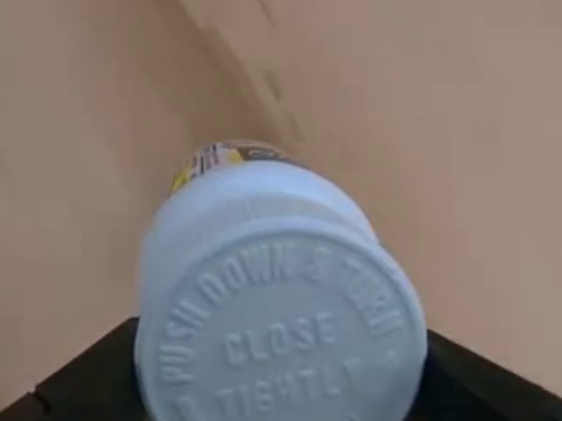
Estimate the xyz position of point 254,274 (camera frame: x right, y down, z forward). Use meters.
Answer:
(-0.004, 0.009, 0.083)

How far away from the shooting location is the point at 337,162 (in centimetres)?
19.0

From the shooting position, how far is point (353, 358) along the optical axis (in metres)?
0.087

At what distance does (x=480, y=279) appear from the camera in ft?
0.640

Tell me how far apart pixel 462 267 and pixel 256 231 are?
0.130 m

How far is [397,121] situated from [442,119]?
14 mm

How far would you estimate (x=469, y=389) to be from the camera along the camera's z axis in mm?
78

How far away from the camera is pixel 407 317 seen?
0.287 ft

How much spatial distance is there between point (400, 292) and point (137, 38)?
13.4 cm

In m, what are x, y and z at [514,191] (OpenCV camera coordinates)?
(0.073, -0.006, 0.194)

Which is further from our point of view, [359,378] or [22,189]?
[22,189]

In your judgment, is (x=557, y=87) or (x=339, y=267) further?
(x=557, y=87)

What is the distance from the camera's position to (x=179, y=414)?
84 millimetres

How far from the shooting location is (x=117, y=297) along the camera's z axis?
0.622 feet

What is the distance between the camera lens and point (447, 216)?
0.193 m

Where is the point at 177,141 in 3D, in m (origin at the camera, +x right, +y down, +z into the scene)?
(-0.034, -0.022, 0.187)

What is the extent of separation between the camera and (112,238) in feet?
0.617

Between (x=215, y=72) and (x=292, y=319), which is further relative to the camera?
(x=215, y=72)

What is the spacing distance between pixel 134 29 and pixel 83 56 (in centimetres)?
1.8

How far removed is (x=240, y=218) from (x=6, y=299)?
0.138 m

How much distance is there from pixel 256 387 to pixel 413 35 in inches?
5.44
